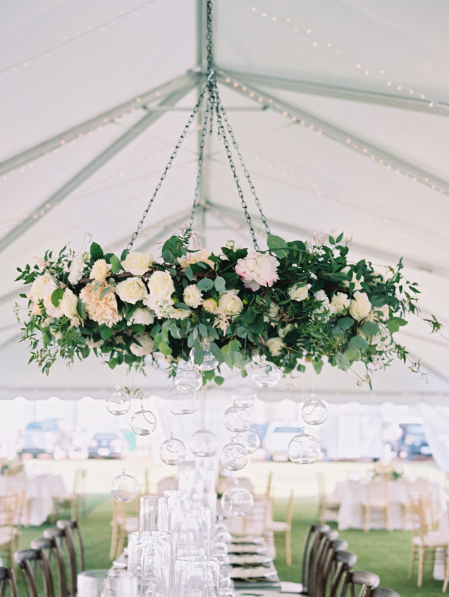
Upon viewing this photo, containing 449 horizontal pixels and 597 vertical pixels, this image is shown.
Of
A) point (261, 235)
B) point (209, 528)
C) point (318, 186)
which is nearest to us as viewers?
point (209, 528)

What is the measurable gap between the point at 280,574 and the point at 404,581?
52.7 inches

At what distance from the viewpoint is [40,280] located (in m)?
2.34

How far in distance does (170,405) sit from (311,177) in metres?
2.44

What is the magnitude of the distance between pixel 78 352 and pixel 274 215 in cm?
318

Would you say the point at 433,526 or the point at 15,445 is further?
the point at 15,445

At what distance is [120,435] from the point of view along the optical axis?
19321 millimetres

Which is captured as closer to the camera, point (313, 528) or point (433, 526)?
point (313, 528)

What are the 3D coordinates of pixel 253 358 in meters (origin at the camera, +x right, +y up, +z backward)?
(0.15, -0.30, -3.17)

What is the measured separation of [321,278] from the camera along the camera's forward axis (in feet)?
7.43

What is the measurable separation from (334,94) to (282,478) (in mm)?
14705

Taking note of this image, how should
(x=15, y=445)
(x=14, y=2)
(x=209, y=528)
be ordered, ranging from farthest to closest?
(x=15, y=445), (x=209, y=528), (x=14, y=2)

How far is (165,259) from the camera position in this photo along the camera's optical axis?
2231mm

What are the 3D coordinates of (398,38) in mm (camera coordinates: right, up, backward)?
(788, 1177, -2853)

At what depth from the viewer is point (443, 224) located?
176 inches

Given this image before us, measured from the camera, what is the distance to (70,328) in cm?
238

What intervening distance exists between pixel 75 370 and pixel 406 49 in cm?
753

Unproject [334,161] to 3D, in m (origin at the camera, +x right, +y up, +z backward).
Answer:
(0.75, 0.93, -4.27)

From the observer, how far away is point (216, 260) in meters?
2.24

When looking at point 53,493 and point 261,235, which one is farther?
point 53,493

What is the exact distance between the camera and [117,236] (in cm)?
595

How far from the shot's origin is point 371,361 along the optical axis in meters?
2.68

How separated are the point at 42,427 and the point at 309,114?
1732 centimetres
